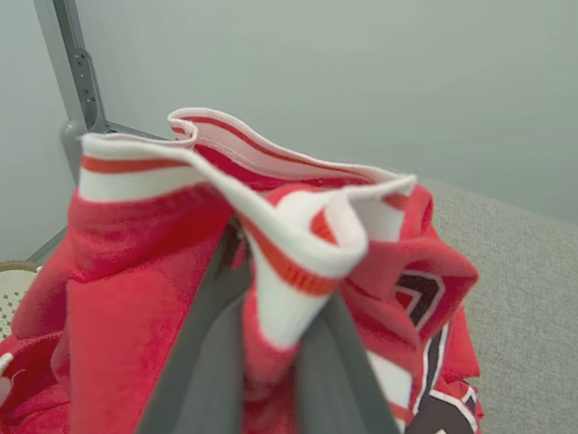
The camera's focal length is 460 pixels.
Of the spot at pixel (508, 13) and the spot at pixel (192, 73), the more remote from the camera is the spot at pixel (192, 73).
Of the spot at pixel (135, 43) and the spot at pixel (375, 18), the one farther from the camera is the spot at pixel (135, 43).
The image puts the spot at pixel (339, 73) at a depth of 66.9 centimetres.
